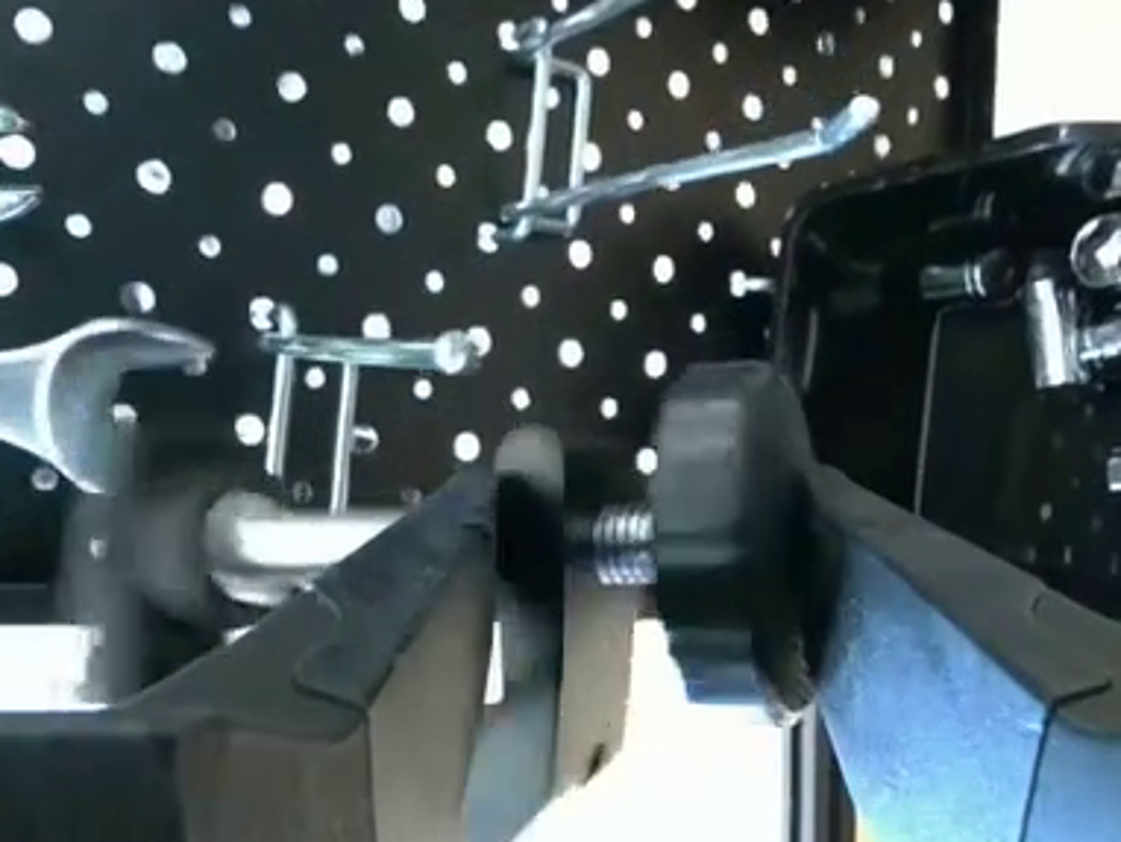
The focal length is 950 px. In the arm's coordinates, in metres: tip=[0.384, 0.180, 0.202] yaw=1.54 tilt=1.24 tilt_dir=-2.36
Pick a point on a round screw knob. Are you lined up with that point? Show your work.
Round screw knob: at (735, 517)
Where the gripper would land if lowered straight down: (657, 513)
Gap right in the image ≈ 0.019 m
Gap up in the image ≈ -0.003 m
Image right, in the arm's axes = (cos(yaw), sin(yaw)) = (cos(1.54), sin(1.54)) = (0.031, 1.000)
Image up, in the arm's axes = (-sin(yaw), cos(yaw)) = (-1.000, 0.031)
Move = gap right * image right + gap up * image up = 0.019 * (0.031, 1.000) + (-0.003) * (-1.000, 0.031) = (0.004, 0.019) m
New position = tip + move = (0.384, 0.180) + (0.004, 0.019) = (0.388, 0.199) m
Distance to move = sqrt(0.004^2 + 0.019^2) = 0.019 m
Lined up (within 0.02 m)? 0.019 < 0.02, so yes
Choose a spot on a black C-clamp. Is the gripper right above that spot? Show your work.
Black C-clamp: at (685, 544)
Where the gripper would land if lowered straight down: (657, 513)
Gap right in the image ≈ 0.015 m
Gap up in the image ≈ -0.006 m
Image right, in the arm's axes = (cos(yaw), sin(yaw)) = (cos(1.54), sin(1.54)) = (0.031, 1.000)
Image up, in the arm's axes = (-sin(yaw), cos(yaw)) = (-1.000, 0.031)
Move = gap right * image right + gap up * image up = 0.015 * (0.031, 1.000) + (-0.006) * (-1.000, 0.031) = (0.006, 0.015) m
New position = tip + move = (0.384, 0.180) + (0.006, 0.015) = (0.390, 0.195) m
Distance to move = sqrt(0.006^2 + 0.015^2) = 0.016 m
Lined up (within 0.02 m)? 0.016 < 0.02, so yes
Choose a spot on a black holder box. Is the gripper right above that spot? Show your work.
Black holder box: at (1034, 371)
Where the gripper would land if lowered straight down: (657, 513)
Gap right in the image ≈ -0.055 m, after correcting for the viewing angle (in raw pixels, the point is right of the landing spot)
Gap up in the image ≈ 0.054 m
Image right, in the arm's axes = (cos(yaw), sin(yaw)) = (cos(1.54), sin(1.54)) = (0.031, 1.000)
Image up, in the arm's axes = (-sin(yaw), cos(yaw)) = (-1.000, 0.031)
Move = gap right * image right + gap up * image up = -0.055 * (0.031, 1.000) + 0.054 * (-1.000, 0.031) = (-0.056, -0.053) m
New position = tip + move = (0.384, 0.180) + (-0.056, -0.053) = (0.328, 0.127) m
Distance to move = sqrt((-0.056)^2 + (-0.053)^2) = 0.077 m
Lined up (within 0.02 m)? 0.077 >= 0.02, so no
